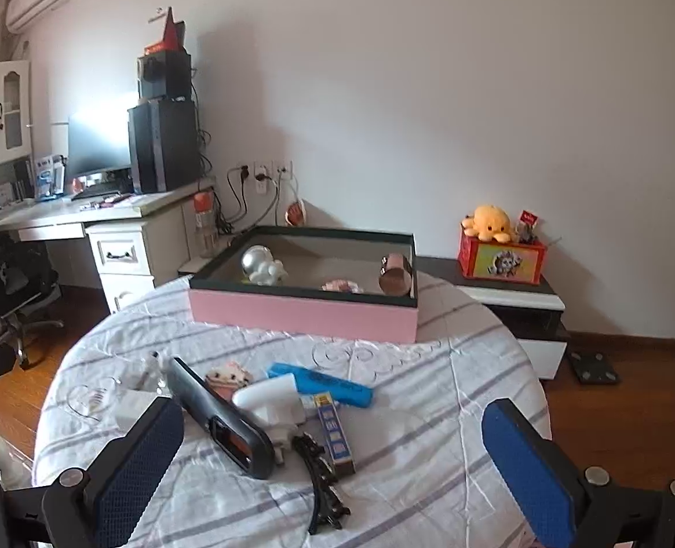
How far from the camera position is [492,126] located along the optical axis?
1.275 metres

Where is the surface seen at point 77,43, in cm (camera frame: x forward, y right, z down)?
(133.9, -149.9, -139.9)

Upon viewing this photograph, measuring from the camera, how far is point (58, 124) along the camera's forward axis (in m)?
1.550

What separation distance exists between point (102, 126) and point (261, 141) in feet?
2.708

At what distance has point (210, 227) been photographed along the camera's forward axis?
4.442 feet

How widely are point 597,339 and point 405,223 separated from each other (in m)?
1.221

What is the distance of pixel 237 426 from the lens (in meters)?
0.235

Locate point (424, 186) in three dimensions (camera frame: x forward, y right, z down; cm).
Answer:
(142.3, 36.2, -36.7)

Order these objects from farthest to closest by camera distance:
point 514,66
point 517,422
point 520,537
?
point 514,66 > point 520,537 > point 517,422

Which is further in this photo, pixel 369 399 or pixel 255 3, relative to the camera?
pixel 255 3

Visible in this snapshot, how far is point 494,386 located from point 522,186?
1.293 meters

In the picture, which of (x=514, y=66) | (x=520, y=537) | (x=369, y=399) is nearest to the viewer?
(x=520, y=537)

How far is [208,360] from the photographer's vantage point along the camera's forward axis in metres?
0.365

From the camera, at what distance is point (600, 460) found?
89.7 cm

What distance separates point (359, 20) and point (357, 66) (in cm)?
21.3

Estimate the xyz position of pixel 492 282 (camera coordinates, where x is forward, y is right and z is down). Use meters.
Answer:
(1.286, 0.598, 0.027)

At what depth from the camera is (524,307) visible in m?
1.154

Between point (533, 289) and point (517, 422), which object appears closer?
point (517, 422)

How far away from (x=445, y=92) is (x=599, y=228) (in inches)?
36.78

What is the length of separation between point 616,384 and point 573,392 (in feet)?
0.950

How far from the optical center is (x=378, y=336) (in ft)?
1.321

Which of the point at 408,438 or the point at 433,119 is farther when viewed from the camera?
the point at 433,119

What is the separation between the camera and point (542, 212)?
136.5cm
